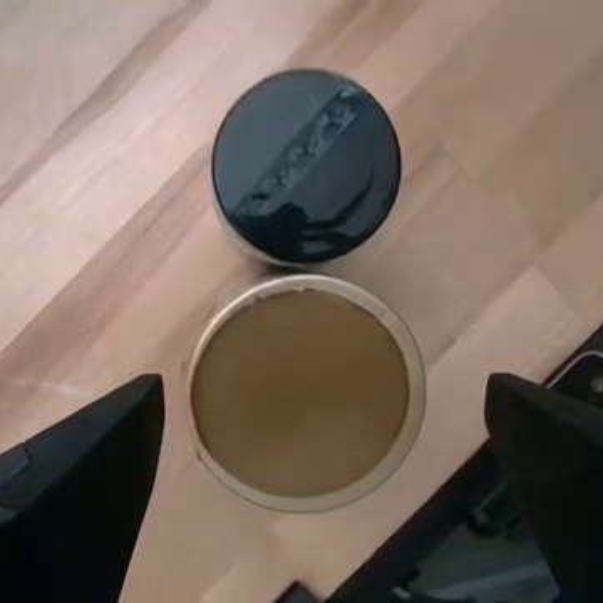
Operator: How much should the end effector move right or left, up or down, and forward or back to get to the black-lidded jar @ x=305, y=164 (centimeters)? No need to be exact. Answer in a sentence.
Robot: Relative to the gripper's fingertips, the black-lidded jar @ x=305, y=164 is positioned 0 centimetres left, 4 centimetres up and 3 centimetres forward.
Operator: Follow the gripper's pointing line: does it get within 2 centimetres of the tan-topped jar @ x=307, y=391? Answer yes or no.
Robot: yes
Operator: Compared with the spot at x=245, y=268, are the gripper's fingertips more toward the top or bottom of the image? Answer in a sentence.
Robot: The gripper's fingertips are nearer the bottom of the image than the spot at x=245, y=268.
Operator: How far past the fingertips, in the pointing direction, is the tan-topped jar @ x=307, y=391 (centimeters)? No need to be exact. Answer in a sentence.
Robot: The along-axis distance from the fingertips to the tan-topped jar @ x=307, y=391 works out to 2 centimetres.
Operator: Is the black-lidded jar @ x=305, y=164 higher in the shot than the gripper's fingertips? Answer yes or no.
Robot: Yes.
